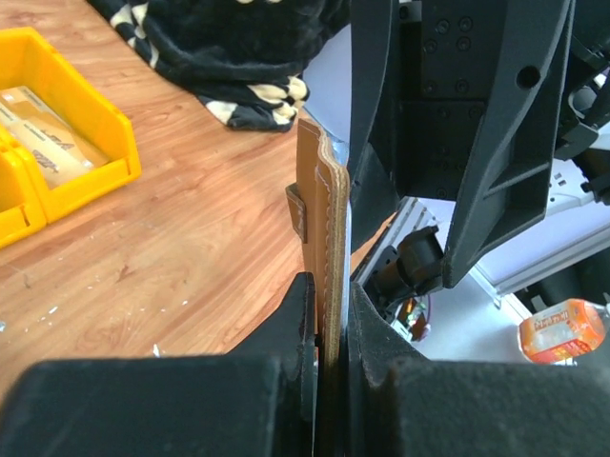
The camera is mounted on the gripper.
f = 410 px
Q: Point (x=145, y=307) is it farther from camera than point (x=413, y=337)? (Y/N)
A: N.
Q: Check whether point (x=22, y=356) lies at a greater depth than point (x=161, y=336). (Y/N)
A: N.
Q: How far into the scene is point (x=0, y=340), counting from the camera? I need it in cm.
A: Roughly 36.4 cm.
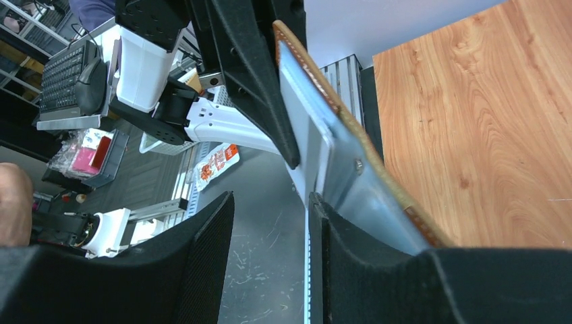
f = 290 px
Q: Point (x=227, y=84) is it farther from camera than point (x=61, y=154)? (Y/N)
A: N.
Q: Check whether point (x=315, y=206) lies at a greater depth than point (x=16, y=196). (Y/N)
A: N.
Q: How far into the scene is point (x=125, y=199), counting from the camera? I need it in cm.
A: Roughly 283.6 cm.
